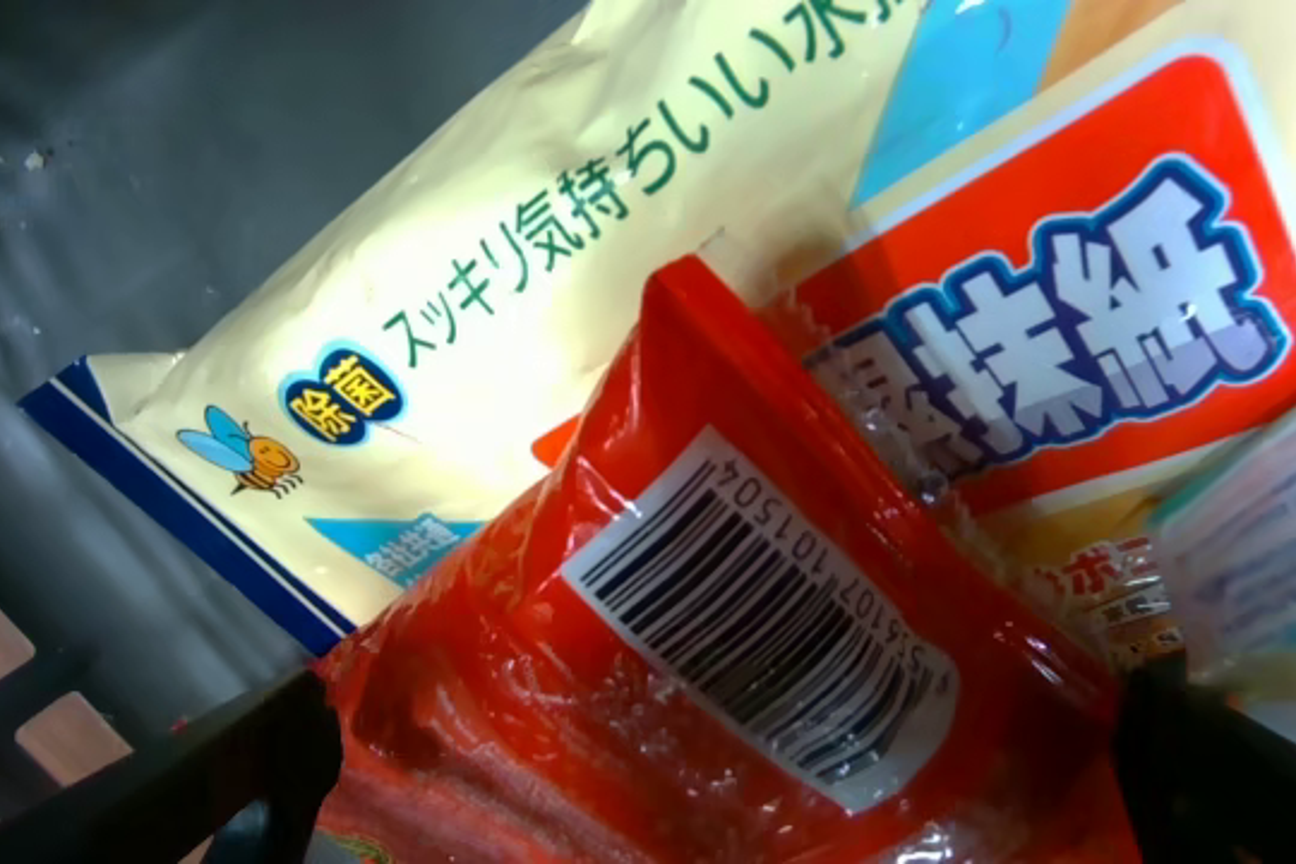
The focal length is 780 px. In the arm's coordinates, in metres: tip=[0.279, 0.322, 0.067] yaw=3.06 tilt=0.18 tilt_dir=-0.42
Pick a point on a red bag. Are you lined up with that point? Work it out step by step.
Red bag: pixel (829, 740)
Spot straight below the gripper: (719, 709)
Gap right in the image ≈ 0.014 m
Gap up in the image ≈ 0.004 m
Image right, in the arm's axes = (cos(yaw), sin(yaw)) = (cos(3.06), sin(3.06)) = (-0.997, 0.082)
Image up, in the arm's axes = (-sin(yaw), cos(yaw)) = (-0.082, -0.997)
Move = gap right × image right + gap up × image up = 0.014 × (-0.997, 0.082) + 0.004 × (-0.082, -0.997) = (-0.014, -0.003) m
Goal = tip + move = (0.279, 0.322) + (-0.014, -0.003) = (0.265, 0.319) m
Length of the move = √((-0.014)² + (-0.003)²) = 0.014 m
Lined up (within 0.02 m)? 0.014 < 0.02, so yes
